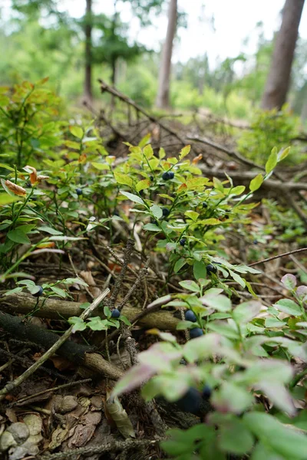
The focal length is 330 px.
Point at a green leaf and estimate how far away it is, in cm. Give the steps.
Position in the image: (232, 398)
Endpoints: (212, 394), (252, 402)
Size in the image = sqrt((252 - 212)**2 + (402 - 394)**2) = 41 px
Physical size ~ 1.3 cm
Depth = focal length * physical size / size in the image = 330 * 1.3 / 41 = 10.5 cm
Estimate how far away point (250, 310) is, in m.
0.151
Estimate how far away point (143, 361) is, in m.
0.118
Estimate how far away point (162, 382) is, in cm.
11.3
